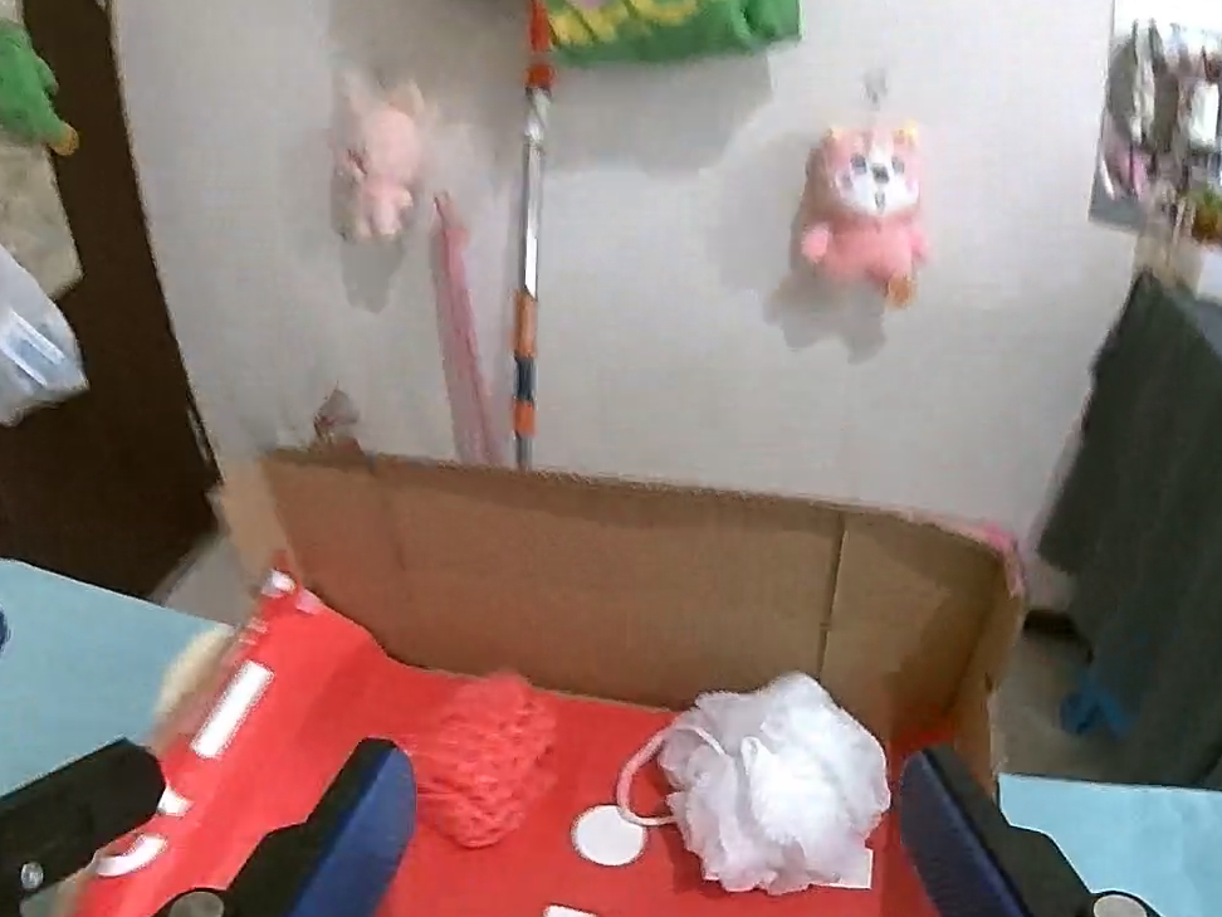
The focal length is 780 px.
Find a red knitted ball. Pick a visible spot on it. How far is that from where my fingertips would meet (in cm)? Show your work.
Where the fingertips would meet: at (658, 763), depth ~ 12.9 cm
Red knitted ball: at (480, 759), depth ~ 31.6 cm
Forward = object depth - fingertip depth = 31.6 - 12.9 = 18.7 cm
Right of the fingertips ~ -7.4 cm
Down from the fingertips ~ 5.3 cm
Distance = sqrt(forward**2 + right**2 + down**2) = sqrt(18.7**2 + (-7.4)**2 + 5.3**2) = 20.8 cm
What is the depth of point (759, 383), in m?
1.225
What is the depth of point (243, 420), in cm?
156.4
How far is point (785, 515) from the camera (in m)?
0.302
